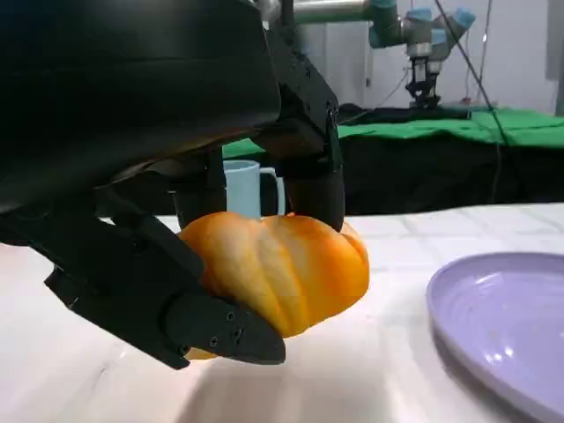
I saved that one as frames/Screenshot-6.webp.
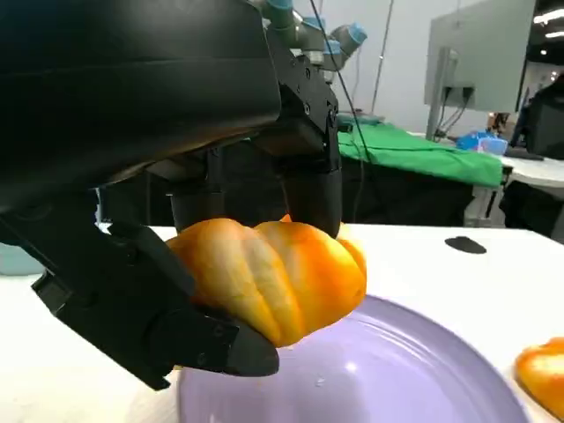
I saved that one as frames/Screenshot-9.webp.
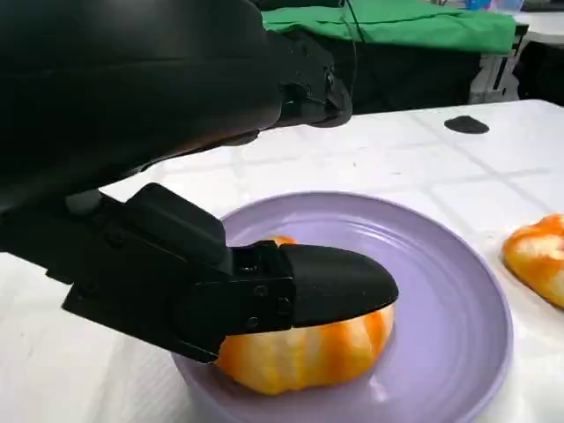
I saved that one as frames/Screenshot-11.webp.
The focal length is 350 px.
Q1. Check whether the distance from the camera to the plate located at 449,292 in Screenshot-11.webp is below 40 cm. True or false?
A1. true

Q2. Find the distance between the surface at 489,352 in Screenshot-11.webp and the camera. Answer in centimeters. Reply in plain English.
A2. The distance from the camera to the surface at 489,352 in Screenshot-11.webp is 18.7 cm.

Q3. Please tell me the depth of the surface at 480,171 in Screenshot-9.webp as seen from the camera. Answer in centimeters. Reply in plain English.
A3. The surface at 480,171 in Screenshot-9.webp has a depth from the camera of 82.2 cm.

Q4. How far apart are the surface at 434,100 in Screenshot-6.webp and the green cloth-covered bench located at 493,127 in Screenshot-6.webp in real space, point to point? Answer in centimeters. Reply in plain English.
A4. The direct distance between the surface at 434,100 in Screenshot-6.webp and the green cloth-covered bench located at 493,127 in Screenshot-6.webp works out to 56.2 cm.

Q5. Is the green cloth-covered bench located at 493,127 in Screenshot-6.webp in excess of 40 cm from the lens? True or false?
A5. true

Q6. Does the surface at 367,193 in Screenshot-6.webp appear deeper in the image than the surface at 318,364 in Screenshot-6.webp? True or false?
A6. true

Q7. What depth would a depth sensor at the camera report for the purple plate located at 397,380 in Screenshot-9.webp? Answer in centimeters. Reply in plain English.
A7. Along the camera's viewing axis, the purple plate located at 397,380 in Screenshot-9.webp is 24.6 cm out.

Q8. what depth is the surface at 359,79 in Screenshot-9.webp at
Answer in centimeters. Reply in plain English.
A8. The surface at 359,79 in Screenshot-9.webp sits 201.7 cm from the camera.

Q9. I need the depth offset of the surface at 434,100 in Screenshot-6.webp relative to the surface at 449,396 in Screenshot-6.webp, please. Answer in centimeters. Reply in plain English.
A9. The surface at 434,100 in Screenshot-6.webp is farther from the camera than the surface at 449,396 in Screenshot-6.webp by 105.5 cm.

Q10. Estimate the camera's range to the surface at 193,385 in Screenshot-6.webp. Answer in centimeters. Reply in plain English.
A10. Looking through the camera, the surface at 193,385 in Screenshot-6.webp is about 20.7 cm away.

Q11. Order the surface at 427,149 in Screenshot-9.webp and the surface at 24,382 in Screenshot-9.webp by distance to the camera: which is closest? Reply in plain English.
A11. Of the surface at 427,149 in Screenshot-9.webp and the surface at 24,382 in Screenshot-9.webp, the lower depth value goes to the surface at 24,382 in Screenshot-9.webp.

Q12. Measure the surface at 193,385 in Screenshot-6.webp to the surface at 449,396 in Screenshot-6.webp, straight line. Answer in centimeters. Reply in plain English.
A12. The surface at 193,385 in Screenshot-6.webp and the surface at 449,396 in Screenshot-6.webp are 14.8 cm apart.

